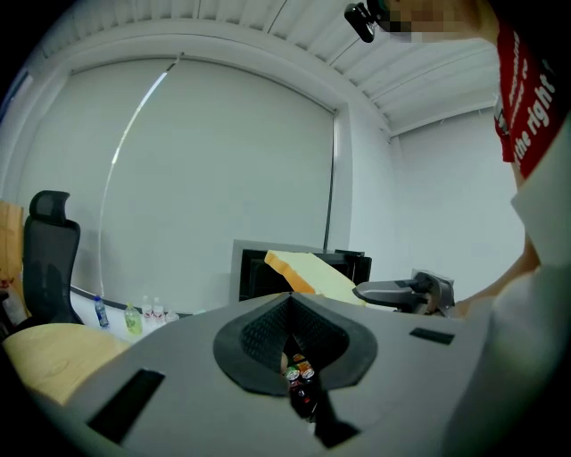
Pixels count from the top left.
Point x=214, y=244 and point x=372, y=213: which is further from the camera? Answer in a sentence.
My answer is point x=372, y=213.

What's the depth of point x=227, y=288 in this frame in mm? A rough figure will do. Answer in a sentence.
Its depth is about 810 mm.

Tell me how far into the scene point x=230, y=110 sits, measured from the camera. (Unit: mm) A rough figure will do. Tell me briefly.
791 mm, roughly.

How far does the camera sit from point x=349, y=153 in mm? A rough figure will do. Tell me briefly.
Looks like 1100 mm.

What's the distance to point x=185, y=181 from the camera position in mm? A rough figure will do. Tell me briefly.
Depth: 690 mm.

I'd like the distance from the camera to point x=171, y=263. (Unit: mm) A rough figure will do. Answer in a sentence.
The camera is 651 mm from point x=171, y=263.

